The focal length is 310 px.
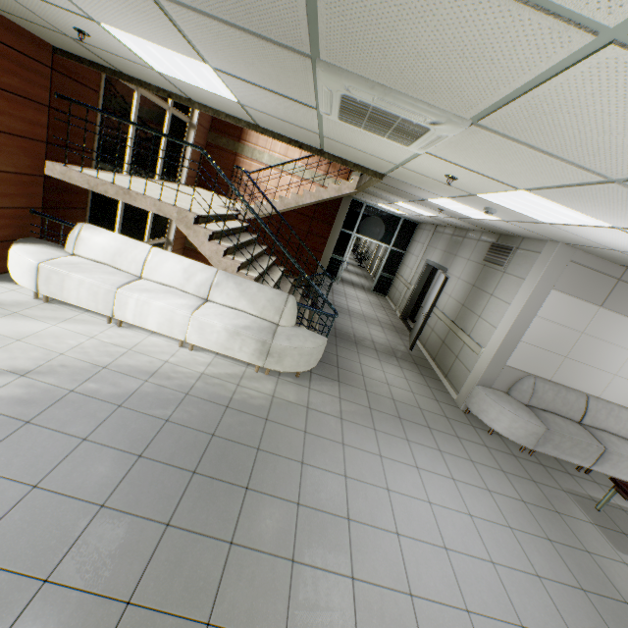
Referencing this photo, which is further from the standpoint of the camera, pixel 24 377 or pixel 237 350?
pixel 237 350

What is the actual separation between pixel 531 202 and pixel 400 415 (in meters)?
3.39

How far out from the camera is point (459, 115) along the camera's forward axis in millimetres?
1868

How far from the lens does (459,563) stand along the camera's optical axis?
2928mm

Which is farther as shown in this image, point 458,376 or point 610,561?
point 458,376

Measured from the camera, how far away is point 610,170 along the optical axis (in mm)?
1849

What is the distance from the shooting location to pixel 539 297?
5223 mm

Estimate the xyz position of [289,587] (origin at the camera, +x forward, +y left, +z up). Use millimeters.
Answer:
(2275, 174, -1980)

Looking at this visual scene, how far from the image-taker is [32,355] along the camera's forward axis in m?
3.48

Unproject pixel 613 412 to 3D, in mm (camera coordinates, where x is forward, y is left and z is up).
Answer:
(5668, -5411, -1780)

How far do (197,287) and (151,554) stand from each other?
11.5 ft

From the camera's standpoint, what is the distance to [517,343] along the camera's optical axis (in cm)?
550

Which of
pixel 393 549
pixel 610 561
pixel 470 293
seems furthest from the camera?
pixel 470 293

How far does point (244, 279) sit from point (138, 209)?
16.4 ft

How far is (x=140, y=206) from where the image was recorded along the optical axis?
5.04m

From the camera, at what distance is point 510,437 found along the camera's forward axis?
520 cm

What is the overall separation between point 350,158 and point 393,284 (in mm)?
9099

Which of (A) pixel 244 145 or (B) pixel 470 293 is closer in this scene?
(B) pixel 470 293

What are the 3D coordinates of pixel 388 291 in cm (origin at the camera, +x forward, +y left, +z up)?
(1344, -317, 94)

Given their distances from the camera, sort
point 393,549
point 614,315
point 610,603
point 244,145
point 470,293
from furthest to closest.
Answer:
1. point 244,145
2. point 470,293
3. point 614,315
4. point 610,603
5. point 393,549

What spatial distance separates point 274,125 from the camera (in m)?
4.14

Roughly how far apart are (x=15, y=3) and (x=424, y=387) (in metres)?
7.51

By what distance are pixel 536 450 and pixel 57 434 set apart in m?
6.82
